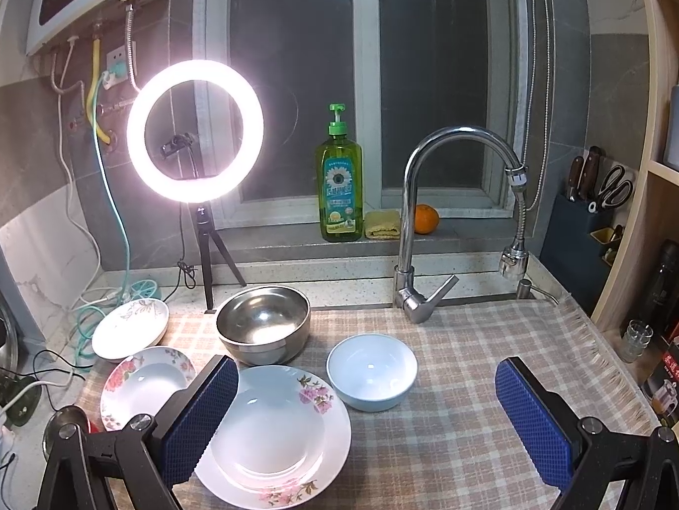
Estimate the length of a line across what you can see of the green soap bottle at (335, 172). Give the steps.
Physical size ~ 8.7 cm
Opposite edges: (317, 173), (361, 172)
Size in pixels = sqrt((361 - 317)**2 + (173 - 172)**2) = 44 px
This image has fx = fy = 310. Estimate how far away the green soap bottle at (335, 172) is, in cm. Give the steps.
Depth = focal length * physical size / size in pixels = 310 * 8.7 / 44 = 61.3 cm
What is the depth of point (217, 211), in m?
0.71
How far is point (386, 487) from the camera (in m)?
0.28
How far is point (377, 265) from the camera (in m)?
0.68
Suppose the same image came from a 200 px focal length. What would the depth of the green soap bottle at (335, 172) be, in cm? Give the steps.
Depth = focal length * physical size / size in pixels = 200 * 8.7 / 44 = 39.5 cm
